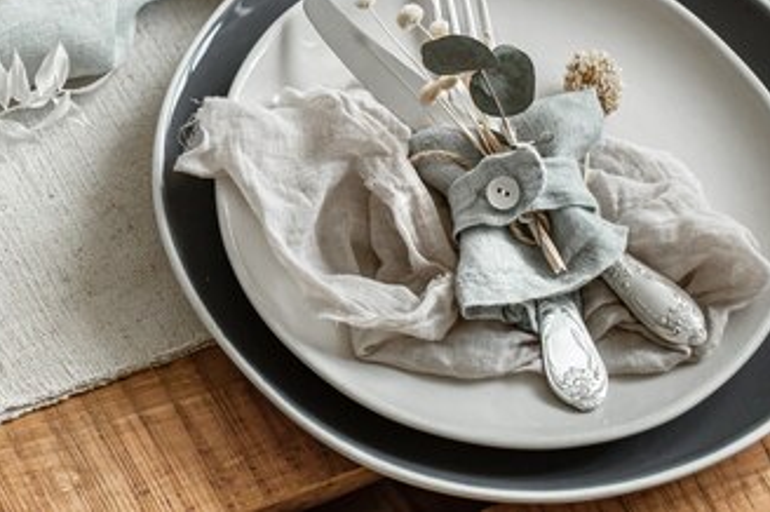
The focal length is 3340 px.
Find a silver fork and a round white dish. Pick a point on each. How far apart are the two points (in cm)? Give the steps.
Silver fork: at (555, 313), depth ~ 132.6 cm
Round white dish: at (651, 113), depth ~ 141.1 cm
Difference in the image plane ~ 9.3 cm
Depth difference = 141.1 - 132.6 = 8.5 cm
Distance = sqrt(difference in the image plane**2 + depth difference**2) = sqrt(9.3**2 + 8.5**2) = 12.6 cm
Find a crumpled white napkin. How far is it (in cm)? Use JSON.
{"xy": [411, 254], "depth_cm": 133.3}
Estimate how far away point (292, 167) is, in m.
1.362
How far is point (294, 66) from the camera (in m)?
1.414
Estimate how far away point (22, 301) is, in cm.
137.1
